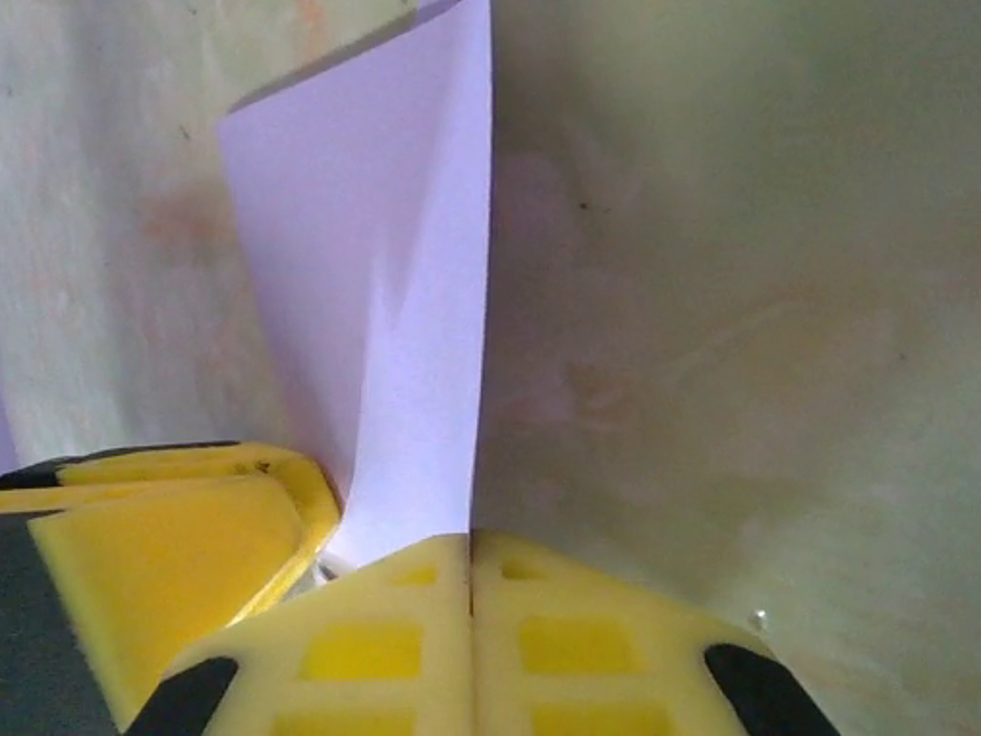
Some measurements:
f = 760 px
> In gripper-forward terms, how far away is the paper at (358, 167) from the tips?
The paper at (358, 167): 5.0 centimetres.
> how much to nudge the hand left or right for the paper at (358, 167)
Close to 1.8 centimetres left.
